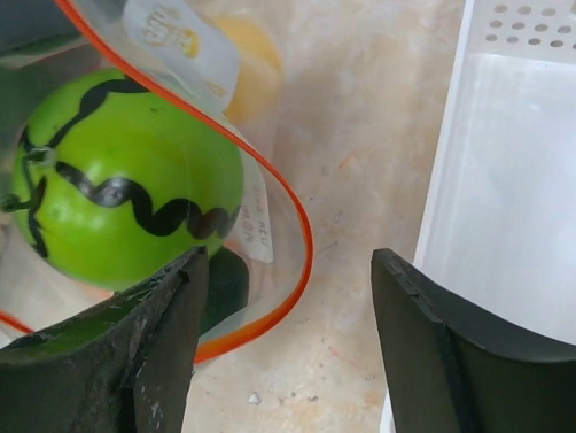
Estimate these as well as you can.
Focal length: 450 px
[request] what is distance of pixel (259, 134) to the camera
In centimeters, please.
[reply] About 36.8cm.
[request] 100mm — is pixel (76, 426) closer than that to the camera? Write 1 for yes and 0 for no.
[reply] 1
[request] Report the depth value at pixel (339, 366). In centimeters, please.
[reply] 32.1cm or so.
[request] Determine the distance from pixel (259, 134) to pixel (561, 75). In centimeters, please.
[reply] About 23.4cm.
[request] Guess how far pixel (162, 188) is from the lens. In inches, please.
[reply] About 5.5in.
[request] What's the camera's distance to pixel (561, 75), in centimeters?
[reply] Depth: 32.1cm.
